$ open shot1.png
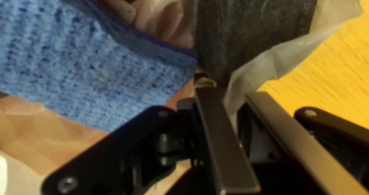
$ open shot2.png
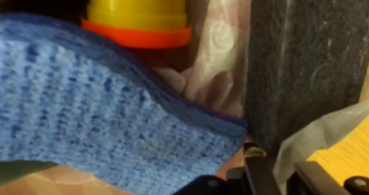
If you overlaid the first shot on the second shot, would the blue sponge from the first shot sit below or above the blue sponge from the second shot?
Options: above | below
above
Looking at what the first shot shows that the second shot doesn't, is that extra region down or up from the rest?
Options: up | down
down
